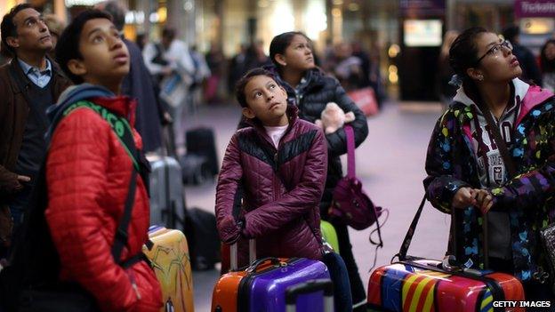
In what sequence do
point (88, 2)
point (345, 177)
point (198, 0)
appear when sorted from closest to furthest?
point (345, 177)
point (88, 2)
point (198, 0)

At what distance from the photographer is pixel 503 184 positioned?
4.58 meters

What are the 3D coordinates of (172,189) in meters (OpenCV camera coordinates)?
(-0.85, 0.27, 8.47)

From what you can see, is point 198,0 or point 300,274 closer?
point 300,274

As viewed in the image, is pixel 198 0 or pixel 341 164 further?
pixel 198 0

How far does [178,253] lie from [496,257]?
4.81ft

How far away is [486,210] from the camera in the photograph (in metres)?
4.47

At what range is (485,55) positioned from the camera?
4688 millimetres

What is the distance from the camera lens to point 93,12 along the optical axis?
12.5 ft

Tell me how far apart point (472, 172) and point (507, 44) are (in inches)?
24.0

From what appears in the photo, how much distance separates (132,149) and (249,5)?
33536 mm

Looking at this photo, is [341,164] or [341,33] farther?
[341,33]

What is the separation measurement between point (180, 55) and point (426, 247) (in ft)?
30.6

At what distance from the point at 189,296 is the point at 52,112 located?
1.61 m

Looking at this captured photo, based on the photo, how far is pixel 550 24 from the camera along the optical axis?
1661 cm

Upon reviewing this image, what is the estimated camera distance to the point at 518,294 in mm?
4434

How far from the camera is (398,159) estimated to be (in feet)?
48.5

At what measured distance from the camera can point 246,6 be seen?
1444 inches

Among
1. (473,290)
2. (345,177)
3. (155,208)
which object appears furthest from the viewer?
(155,208)

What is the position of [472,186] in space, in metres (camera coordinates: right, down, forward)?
(0.87, 0.14, 4.71)

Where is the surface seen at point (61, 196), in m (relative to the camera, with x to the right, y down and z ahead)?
(-0.70, 0.13, 3.42)

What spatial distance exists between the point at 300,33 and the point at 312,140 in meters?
1.34

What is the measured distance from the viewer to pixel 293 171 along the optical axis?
5.03 meters
